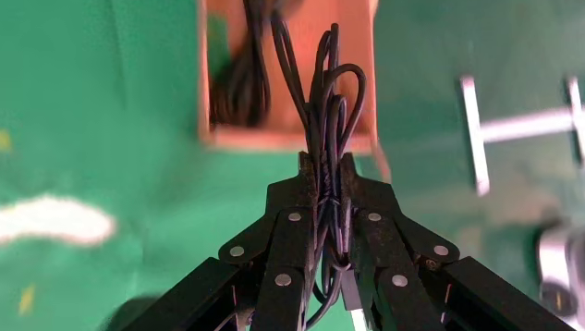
- What's the range from the camera to point <37, 56>?
- About 33.6 centimetres.
- Is point <363, 36> in excess of 100 centimetres from the lens? Return a boolean.
- False
- Find the distance between point <222, 66> and the camera.
- About 41.4 centimetres.
- Along the optical axis, what's the offset from point <448, 277> to point <44, 263>?
- About 23.3 centimetres.
- Would point <239, 152> be more than 80 centimetres from the camera in this shot? Return a boolean.
- False
- Point <222, 66> to point <44, 263>, how far?
- About 23.8 centimetres.
- How far away does point <127, 118> sit from the point where this was shot?
- About 36.6 centimetres.
- What's the as-the-crow-flies distance from point <363, 36> to point <448, 277>?
- About 41.9 centimetres.
